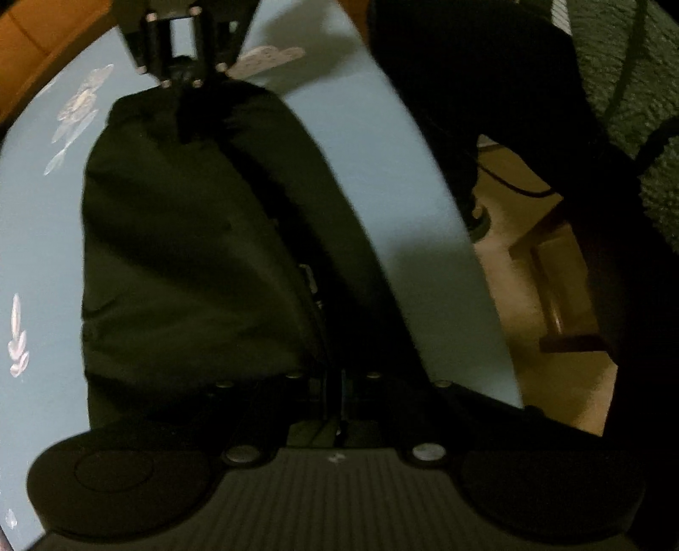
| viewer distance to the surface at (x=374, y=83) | 22.2 centimetres |
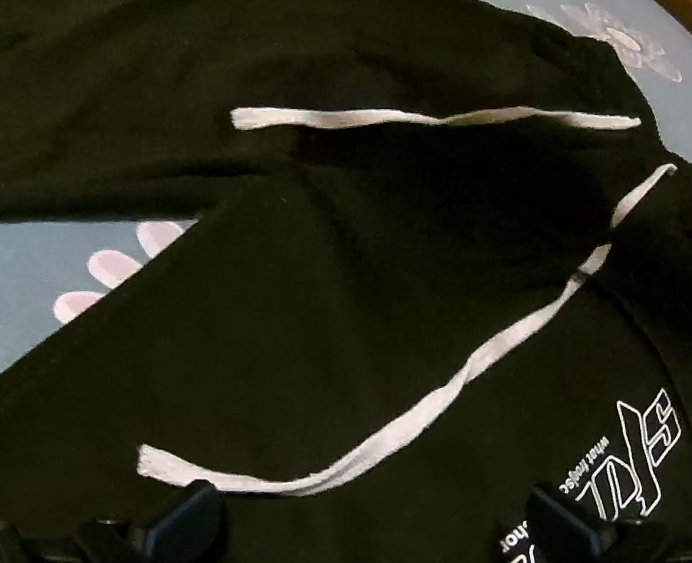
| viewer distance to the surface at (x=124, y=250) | 21.1 centimetres |
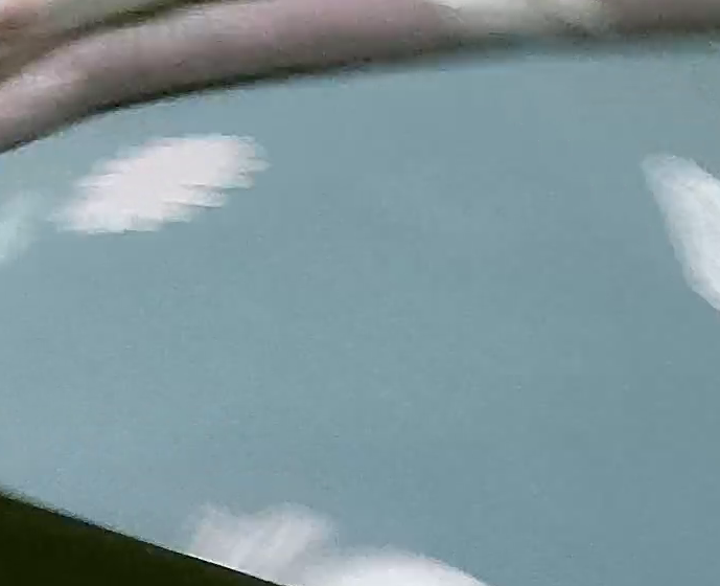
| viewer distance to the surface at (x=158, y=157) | 57.1 centimetres |
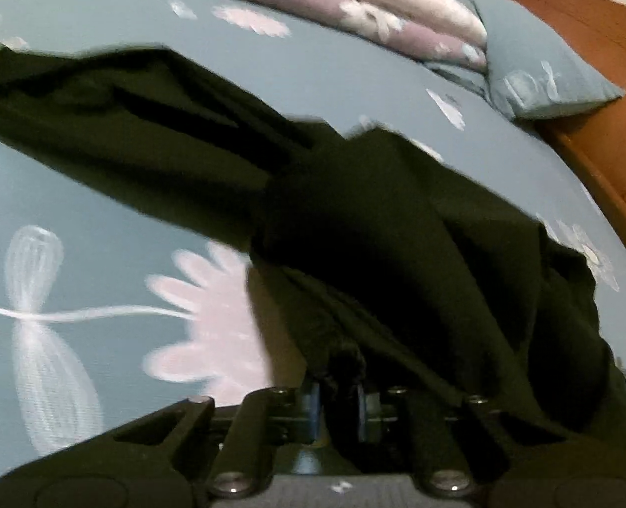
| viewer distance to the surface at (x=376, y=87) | 55.8 centimetres |
